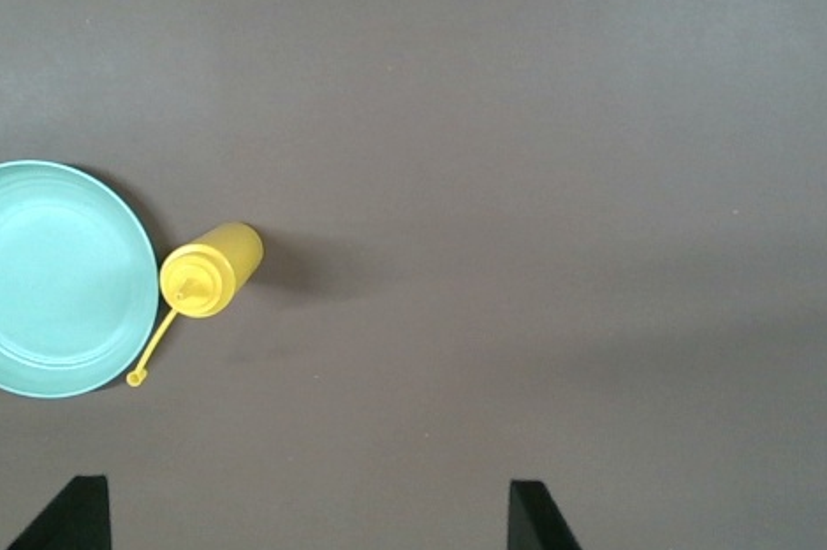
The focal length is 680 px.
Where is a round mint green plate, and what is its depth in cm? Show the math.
Location: (37, 278)
Edge pixels: (39, 162), (39, 398)
Span in the image = 398 − 162 = 236 px
Actual span ≈ 19.7 cm
Distance from the camera = focal length × actual span / span in the image = 680 × 19.7 / 236 = 56.8 cm
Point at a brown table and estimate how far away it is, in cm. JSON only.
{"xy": [530, 86], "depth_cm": 53.7}
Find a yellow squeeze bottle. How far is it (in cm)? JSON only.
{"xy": [212, 267], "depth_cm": 42.6}
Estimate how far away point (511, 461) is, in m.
0.589
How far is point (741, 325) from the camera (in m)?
0.563
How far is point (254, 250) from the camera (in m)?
0.529
